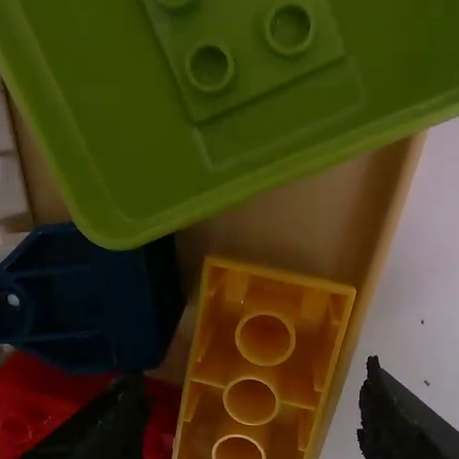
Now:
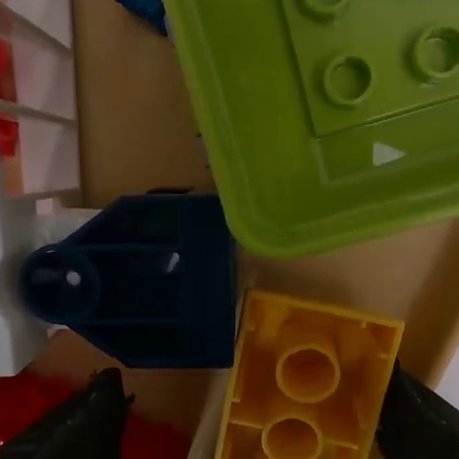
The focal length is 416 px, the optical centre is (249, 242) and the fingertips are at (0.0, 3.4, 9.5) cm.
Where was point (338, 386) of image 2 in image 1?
[294, 350]
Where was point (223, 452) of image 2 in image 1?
[187, 407]
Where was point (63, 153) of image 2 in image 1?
[7, 180]
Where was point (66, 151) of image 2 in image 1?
[10, 177]
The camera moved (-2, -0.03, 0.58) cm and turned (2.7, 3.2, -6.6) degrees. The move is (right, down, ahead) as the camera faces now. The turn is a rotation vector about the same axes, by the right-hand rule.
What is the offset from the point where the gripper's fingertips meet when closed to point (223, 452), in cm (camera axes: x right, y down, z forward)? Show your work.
In image 1: (187, 407)
Lens distortion: small
With the camera's turn undone = (187, 407) rotated by (-2.7, -3.2, 6.6) degrees = (141, 422)
Shift in x = 141 - 223 = -82 px
Pixels from centre = 141 - 249 = -108 px
Depth = (focal length * move right - pixels from centre * move ahead) / shift = (416 * (-2) - (-108) * 0.58) / (-82) = (-832 - (-62.64)) / (-82) = -769.36 / (-82) = 9.4 cm
Right of the camera = (x - centre x) * depth / focal length = (223 - 249) * 9.4 / 416 = -0.6 cm
Down from the camera = (y - centre y) * depth / focal length = (452 - 242) * 9.4 / 416 = 4.7 cm
Offset = (right, down, depth) - fingertips = (-0.6, 4.7, 9.4) - (0.0, 3.4, 9.5) = (-0.6, 1.3, -0.1) cm
Would the fingertips close on that exact spot? maybe
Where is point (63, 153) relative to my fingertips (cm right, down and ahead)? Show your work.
In image 1: (7, 180)
Lens distortion: small
With the camera's turn undone = (7, 180) rotated by (-2.7, -3.2, 6.6) degrees = (-15, 169)
Shift in x = -15 - 63 = -78 px
Pixels from centre = -15 - 249 = -264 px
Depth = (focal length * move right - pixels from centre * move ahead) / shift = (416 * (-2) - (-264) * 0.58) / (-78) = (-832 - (-153.12)) / (-78) = -678.88 / (-78) = 8.7 cm
Right of the camera = (x - centre x) * depth / focal length = (63 - 249) * 8.7 / 416 = -3.9 cm
Down from the camera = (y - centre y) * depth / focal length = (153 - 242) * 8.7 / 416 = -1.9 cm
Offset = (right, down, depth) - fingertips = (-3.9, -1.9, 8.7) - (0.0, 3.4, 9.5) = (-3.9, -5.3, -0.8) cm
Would the fingertips close on that exact spot? no
